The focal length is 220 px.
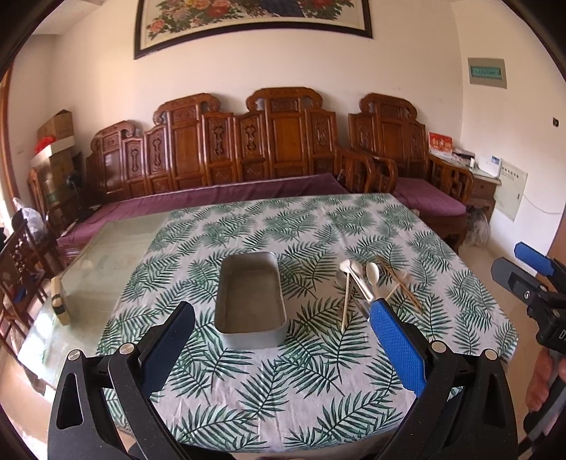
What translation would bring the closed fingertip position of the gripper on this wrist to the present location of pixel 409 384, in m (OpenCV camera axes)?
(0.052, 0.024, -0.068)

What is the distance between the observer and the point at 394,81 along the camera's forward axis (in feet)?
3.846

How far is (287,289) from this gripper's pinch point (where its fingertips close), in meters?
0.334

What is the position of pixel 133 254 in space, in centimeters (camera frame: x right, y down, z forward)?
(-48.0, 4.5, 57.8)

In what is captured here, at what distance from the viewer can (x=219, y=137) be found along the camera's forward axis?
1309 mm

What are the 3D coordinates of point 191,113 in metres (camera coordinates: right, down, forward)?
(-0.629, -0.881, 1.217)

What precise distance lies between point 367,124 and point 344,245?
121.1cm

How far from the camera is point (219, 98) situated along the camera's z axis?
1.219 meters

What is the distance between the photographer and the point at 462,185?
1068mm

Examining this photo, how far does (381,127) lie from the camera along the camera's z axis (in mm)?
1324

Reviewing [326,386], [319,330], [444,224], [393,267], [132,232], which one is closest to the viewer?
[326,386]

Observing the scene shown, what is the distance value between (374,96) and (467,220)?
1074mm

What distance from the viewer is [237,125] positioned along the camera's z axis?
1290 mm

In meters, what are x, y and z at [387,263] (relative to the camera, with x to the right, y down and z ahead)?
(0.267, 0.056, 0.507)

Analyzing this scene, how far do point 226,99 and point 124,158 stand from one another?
35.96 inches

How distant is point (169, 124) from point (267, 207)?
1.115 metres

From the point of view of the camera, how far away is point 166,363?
0.076m

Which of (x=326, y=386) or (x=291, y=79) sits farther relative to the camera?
(x=291, y=79)

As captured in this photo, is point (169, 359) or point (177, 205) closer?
point (169, 359)

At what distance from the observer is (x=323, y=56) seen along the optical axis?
3.596 feet

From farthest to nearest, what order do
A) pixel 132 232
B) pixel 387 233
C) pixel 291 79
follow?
pixel 291 79, pixel 132 232, pixel 387 233

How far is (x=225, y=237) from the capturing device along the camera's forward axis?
0.641 metres

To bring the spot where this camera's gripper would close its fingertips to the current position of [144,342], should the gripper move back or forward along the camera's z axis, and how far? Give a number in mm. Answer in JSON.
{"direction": "back", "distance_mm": 58}

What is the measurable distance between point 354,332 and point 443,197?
1.259 metres

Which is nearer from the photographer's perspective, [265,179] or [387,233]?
[387,233]

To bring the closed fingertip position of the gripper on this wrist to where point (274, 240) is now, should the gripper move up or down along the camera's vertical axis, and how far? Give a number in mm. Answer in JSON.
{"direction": "up", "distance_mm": 36}

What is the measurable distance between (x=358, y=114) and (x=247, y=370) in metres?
1.599
